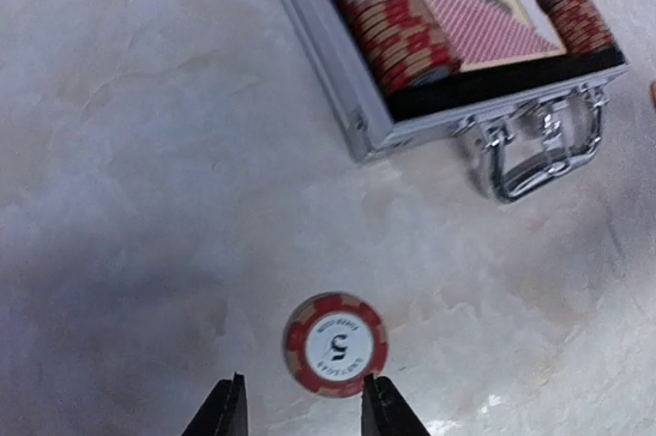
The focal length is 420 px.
Prompt: Distance from the end of the fingers to the metal handle, please. (in m) Roughly is fine.
Response: 0.17 m

Prompt: How far are you from the red poker chip? Measure from the fingertips. (in m) Roughly is fine.
Response: 0.06 m

